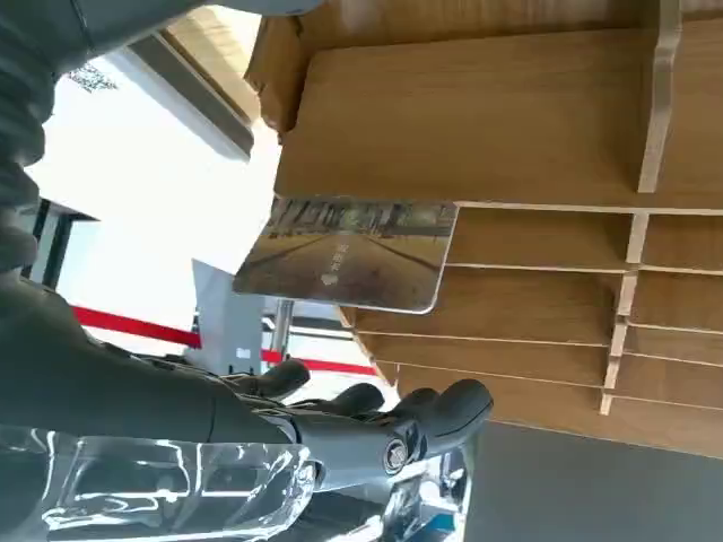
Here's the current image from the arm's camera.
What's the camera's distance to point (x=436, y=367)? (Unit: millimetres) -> 209 mm
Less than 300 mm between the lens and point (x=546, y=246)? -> Yes
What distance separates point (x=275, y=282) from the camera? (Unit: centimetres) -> 12 cm
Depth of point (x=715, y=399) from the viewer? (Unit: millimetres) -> 171 mm
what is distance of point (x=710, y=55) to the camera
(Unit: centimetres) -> 11 cm
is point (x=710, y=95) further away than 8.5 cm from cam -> Yes
